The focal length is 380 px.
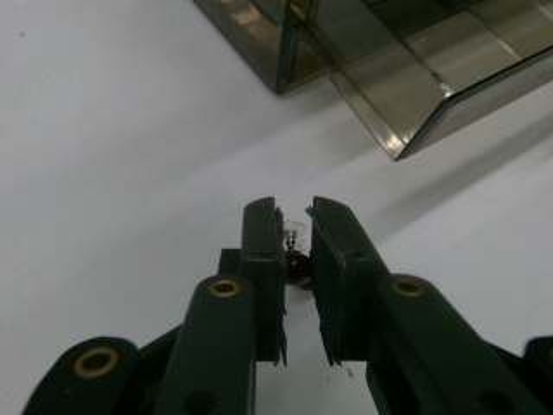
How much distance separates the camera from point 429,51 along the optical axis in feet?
0.674

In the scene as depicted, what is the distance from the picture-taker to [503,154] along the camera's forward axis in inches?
6.94

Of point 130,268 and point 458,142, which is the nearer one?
point 130,268

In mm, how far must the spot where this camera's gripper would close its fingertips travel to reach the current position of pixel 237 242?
34

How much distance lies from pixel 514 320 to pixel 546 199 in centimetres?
6.0

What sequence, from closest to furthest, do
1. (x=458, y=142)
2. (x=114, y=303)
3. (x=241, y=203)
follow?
(x=114, y=303) < (x=241, y=203) < (x=458, y=142)

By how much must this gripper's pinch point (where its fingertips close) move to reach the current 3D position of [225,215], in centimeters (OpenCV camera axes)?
(-2.4, -0.4, 3.4)

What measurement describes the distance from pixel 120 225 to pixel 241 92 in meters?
0.084

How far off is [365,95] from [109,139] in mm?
107

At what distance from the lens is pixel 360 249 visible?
80 millimetres

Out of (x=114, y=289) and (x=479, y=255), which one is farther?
(x=479, y=255)

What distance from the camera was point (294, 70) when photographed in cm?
17.2

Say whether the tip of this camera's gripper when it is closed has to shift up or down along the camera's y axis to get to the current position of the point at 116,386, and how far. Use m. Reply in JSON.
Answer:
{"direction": "down", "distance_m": 0.018}

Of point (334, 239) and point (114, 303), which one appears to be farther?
point (114, 303)

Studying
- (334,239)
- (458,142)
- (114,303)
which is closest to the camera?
(334,239)

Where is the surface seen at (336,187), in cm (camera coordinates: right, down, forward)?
(2.5, -0.8, 15.9)

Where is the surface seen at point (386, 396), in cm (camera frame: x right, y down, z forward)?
(2.0, 3.4, 6.8)

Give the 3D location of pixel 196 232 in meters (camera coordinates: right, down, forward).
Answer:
(-0.031, 0.010, 0.143)

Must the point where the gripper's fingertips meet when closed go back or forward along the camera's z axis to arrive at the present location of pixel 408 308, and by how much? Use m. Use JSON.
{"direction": "back", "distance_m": 0.048}

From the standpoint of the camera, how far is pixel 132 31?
0.192 metres

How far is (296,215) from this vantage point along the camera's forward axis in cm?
15.1

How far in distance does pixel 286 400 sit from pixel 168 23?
188 millimetres

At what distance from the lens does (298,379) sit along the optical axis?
12.3 centimetres

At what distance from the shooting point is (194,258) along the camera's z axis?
138mm

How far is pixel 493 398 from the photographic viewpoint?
1.93 inches

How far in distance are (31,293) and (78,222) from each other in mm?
30

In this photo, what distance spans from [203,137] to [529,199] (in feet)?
0.471
